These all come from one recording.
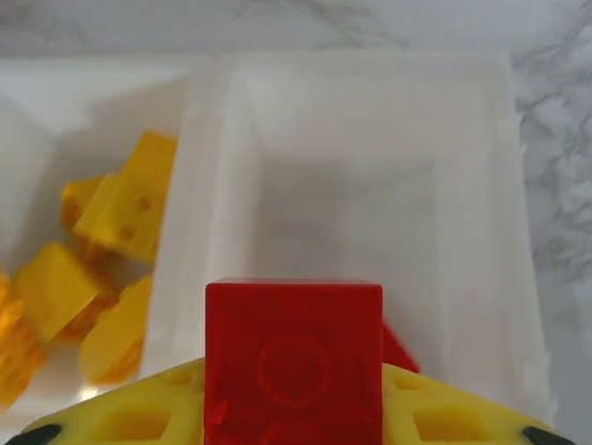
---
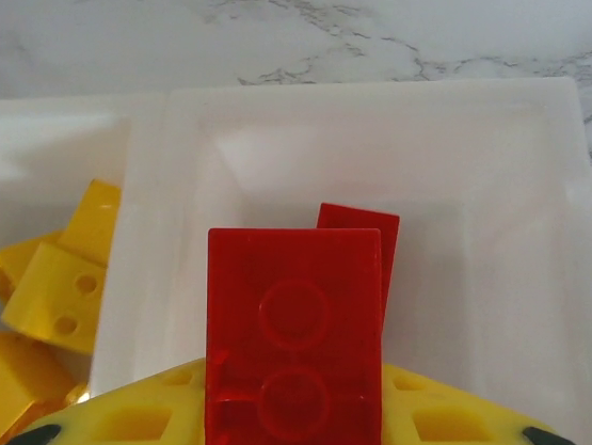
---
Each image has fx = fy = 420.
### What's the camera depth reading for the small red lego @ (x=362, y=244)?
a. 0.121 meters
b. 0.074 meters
b. 0.074 meters

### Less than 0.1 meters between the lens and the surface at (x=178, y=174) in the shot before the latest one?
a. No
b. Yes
a. No

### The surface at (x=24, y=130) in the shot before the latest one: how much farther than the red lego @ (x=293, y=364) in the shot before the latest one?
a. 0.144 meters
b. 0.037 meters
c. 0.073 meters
a. 0.144 meters

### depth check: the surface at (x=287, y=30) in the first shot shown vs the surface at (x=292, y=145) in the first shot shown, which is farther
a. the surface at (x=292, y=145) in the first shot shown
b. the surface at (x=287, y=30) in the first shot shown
b. the surface at (x=287, y=30) in the first shot shown

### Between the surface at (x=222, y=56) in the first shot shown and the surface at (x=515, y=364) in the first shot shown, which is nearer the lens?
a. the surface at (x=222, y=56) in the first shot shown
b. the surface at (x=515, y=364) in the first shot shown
b. the surface at (x=515, y=364) in the first shot shown

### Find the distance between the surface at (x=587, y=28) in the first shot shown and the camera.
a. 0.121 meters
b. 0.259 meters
b. 0.259 meters

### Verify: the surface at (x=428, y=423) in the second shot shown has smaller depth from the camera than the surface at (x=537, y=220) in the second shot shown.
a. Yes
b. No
a. Yes

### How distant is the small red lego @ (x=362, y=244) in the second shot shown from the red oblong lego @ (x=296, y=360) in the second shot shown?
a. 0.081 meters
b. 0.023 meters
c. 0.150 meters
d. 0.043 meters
b. 0.023 meters

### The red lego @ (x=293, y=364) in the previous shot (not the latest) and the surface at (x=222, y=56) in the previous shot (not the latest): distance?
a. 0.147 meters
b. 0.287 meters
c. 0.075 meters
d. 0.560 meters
a. 0.147 meters

